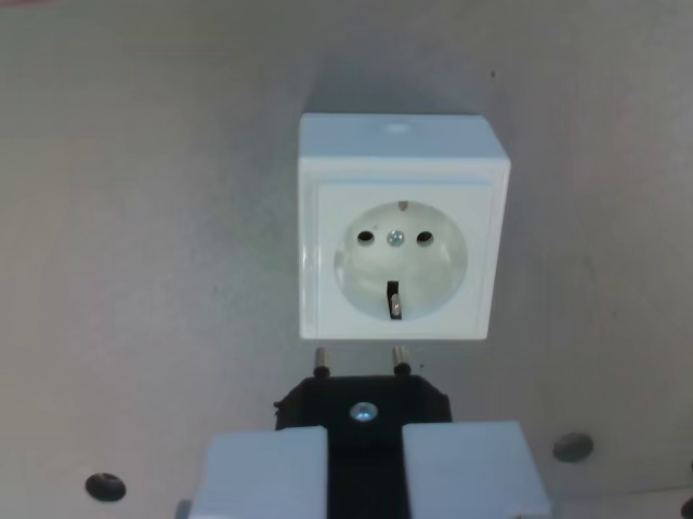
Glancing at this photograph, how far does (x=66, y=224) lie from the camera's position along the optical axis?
0.788 ft

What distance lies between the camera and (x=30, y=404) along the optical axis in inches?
10.90

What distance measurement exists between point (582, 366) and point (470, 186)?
0.421 ft

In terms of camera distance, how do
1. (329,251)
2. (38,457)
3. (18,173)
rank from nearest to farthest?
1. (329,251)
2. (18,173)
3. (38,457)

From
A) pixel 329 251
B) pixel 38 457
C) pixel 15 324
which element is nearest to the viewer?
pixel 329 251

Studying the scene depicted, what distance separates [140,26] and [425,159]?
0.104 metres

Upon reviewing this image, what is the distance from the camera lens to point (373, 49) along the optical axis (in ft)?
0.705

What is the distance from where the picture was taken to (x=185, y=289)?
0.831 feet

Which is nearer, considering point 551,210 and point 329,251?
point 329,251

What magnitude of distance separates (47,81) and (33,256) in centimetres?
6.7

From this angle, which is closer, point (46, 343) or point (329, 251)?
point (329, 251)

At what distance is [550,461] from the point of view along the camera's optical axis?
0.974 feet

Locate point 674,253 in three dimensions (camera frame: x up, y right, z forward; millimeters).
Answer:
(4, 122, 250)

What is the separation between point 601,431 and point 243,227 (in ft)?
0.590

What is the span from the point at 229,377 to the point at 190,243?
0.062 m

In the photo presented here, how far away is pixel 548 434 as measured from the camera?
0.950 feet

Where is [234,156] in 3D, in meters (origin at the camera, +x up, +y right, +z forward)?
(0.038, -0.041, 0.230)

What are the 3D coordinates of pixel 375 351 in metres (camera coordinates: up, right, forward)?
(-0.036, 0.010, 0.268)

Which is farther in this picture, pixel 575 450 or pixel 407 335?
pixel 575 450

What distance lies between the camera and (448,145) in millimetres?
191

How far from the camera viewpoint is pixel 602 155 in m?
0.232

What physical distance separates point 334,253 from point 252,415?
0.119 meters

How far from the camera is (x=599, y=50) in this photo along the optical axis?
0.216 m
